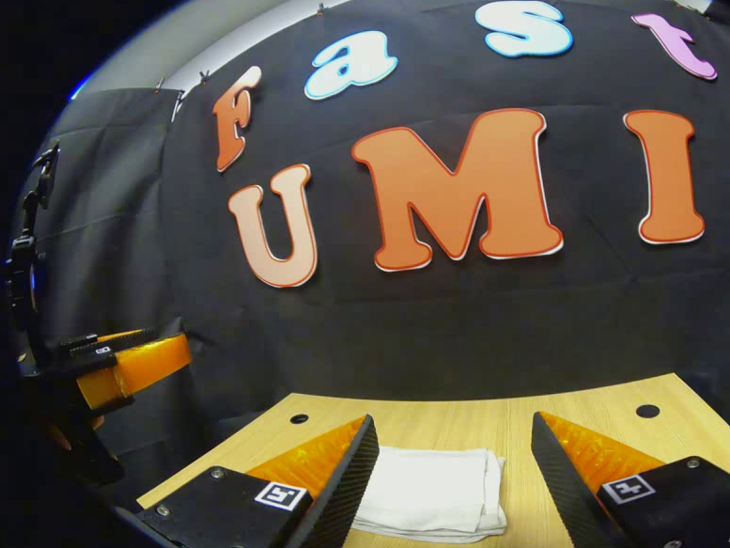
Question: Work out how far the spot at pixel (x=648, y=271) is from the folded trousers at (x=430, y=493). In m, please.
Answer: 0.603 m.

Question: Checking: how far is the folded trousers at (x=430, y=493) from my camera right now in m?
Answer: 0.330 m.

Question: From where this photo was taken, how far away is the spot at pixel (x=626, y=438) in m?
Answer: 0.299 m.

